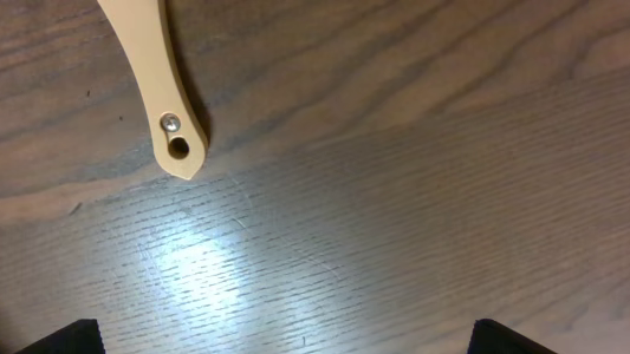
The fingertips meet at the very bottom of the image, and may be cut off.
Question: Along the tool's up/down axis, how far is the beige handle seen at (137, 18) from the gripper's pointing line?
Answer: Move 7.8 centimeters up.

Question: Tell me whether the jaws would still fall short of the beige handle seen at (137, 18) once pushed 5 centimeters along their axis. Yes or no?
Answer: yes

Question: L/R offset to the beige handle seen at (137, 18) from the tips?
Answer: Looks like 6.2 centimeters left.

